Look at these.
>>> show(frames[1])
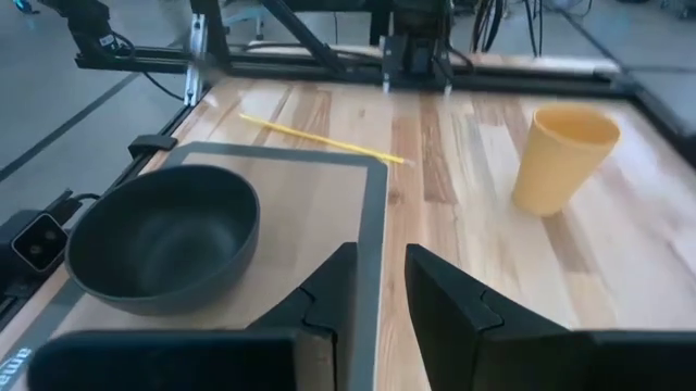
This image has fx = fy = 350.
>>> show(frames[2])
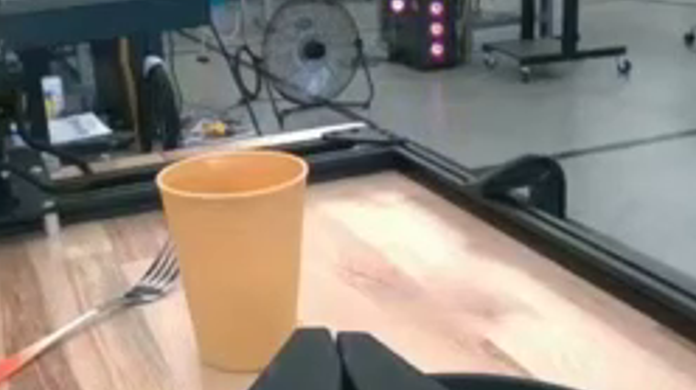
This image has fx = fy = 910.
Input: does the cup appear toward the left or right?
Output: Left
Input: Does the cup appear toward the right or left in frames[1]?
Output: Right
